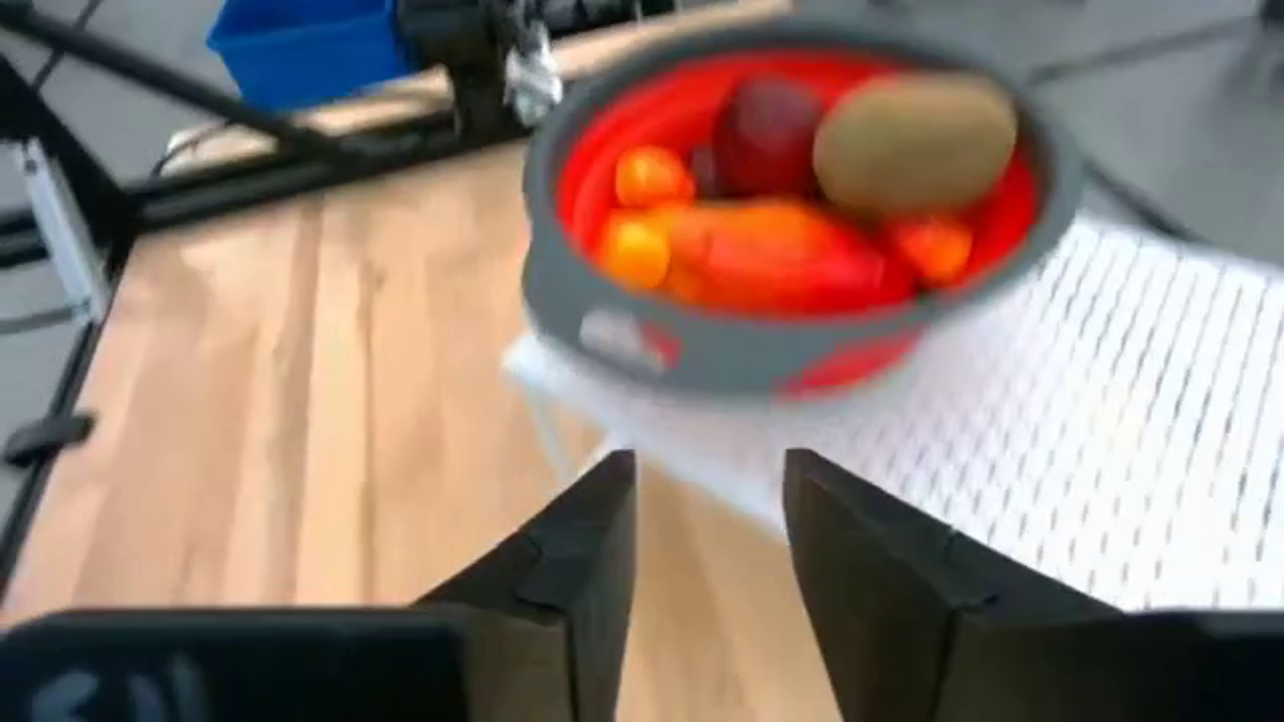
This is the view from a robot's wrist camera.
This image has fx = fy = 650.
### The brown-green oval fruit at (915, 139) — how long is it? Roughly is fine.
The length of the brown-green oval fruit at (915, 139) is about 0.07 metres.

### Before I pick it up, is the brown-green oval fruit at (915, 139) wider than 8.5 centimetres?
nope

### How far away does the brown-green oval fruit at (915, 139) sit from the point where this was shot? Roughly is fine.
The brown-green oval fruit at (915, 139) has a depth from the camera of 0.22 metres.

